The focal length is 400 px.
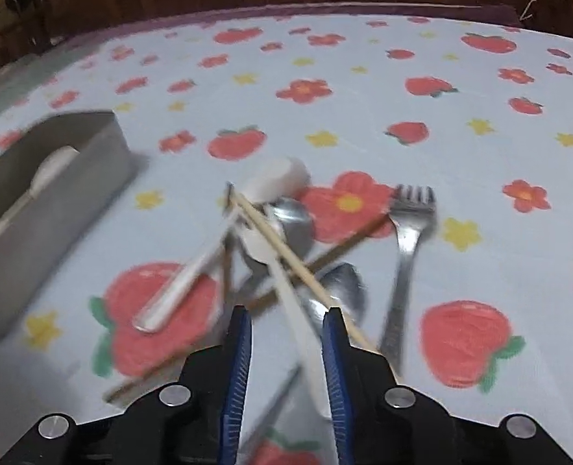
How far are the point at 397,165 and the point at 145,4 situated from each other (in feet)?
5.19

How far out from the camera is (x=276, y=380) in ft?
0.58

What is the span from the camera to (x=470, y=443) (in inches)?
2.64

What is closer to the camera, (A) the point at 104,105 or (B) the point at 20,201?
(B) the point at 20,201

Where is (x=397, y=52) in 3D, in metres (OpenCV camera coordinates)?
(0.137, -0.221, 0.444)

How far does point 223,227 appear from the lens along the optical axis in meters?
0.25

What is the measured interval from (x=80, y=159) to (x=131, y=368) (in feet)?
0.51

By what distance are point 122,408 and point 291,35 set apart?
0.54m

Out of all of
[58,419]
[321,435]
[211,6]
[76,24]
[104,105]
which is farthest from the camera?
[76,24]

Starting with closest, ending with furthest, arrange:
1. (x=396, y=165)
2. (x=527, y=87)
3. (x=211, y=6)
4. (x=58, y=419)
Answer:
1. (x=58, y=419)
2. (x=396, y=165)
3. (x=527, y=87)
4. (x=211, y=6)

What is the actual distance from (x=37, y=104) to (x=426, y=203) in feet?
2.05

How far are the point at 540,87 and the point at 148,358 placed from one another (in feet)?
1.44

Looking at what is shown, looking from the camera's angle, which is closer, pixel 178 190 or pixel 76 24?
pixel 178 190

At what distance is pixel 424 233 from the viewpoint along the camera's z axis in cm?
22.8

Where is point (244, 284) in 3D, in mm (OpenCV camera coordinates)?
(-24, 29, 222)

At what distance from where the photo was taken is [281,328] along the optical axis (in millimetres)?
198

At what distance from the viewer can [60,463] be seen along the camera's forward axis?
0.186 ft

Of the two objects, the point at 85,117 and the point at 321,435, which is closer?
the point at 321,435

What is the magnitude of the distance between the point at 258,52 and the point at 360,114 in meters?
0.24

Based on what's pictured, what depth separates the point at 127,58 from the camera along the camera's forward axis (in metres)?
0.61

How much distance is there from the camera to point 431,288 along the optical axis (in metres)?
0.20

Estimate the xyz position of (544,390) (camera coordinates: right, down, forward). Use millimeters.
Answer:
(119, 74, 147)

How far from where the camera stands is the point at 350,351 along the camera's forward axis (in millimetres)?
98
